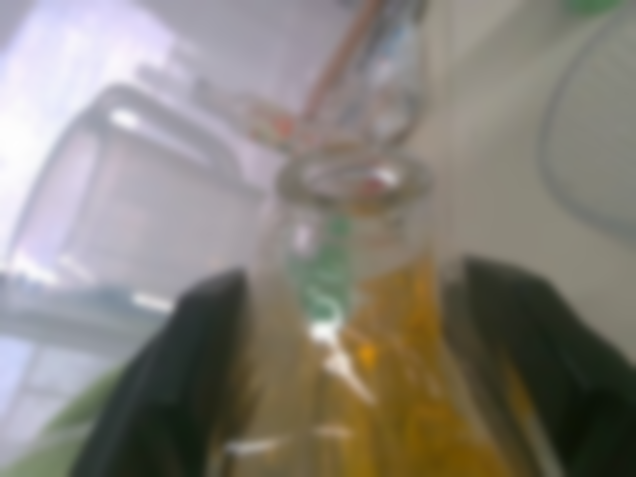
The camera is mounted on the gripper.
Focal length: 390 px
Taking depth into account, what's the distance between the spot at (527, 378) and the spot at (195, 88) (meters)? 0.526 metres
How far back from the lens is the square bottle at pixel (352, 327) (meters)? 0.080 metres
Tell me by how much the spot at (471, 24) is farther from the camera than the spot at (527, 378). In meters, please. 0.267 metres
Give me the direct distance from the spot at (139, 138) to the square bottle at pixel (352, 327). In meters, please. 0.300 metres
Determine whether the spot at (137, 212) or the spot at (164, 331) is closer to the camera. The spot at (164, 331)
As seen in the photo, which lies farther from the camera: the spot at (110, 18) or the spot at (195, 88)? The spot at (110, 18)
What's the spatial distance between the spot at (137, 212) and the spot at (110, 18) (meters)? 0.640 metres
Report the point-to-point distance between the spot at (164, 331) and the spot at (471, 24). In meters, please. 0.371 metres
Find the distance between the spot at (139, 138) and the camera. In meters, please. 0.318 metres
